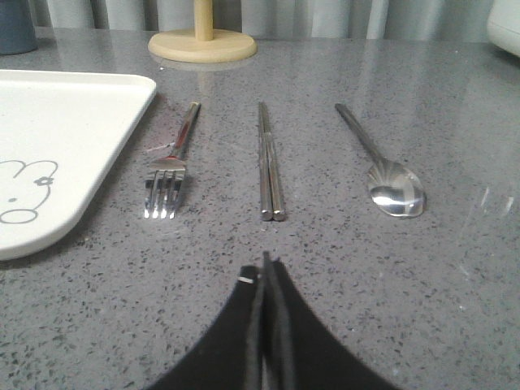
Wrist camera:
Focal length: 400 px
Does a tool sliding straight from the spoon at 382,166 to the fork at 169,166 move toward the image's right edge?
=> No
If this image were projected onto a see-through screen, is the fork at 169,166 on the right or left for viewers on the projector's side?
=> Left
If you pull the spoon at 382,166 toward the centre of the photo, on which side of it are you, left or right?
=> Left
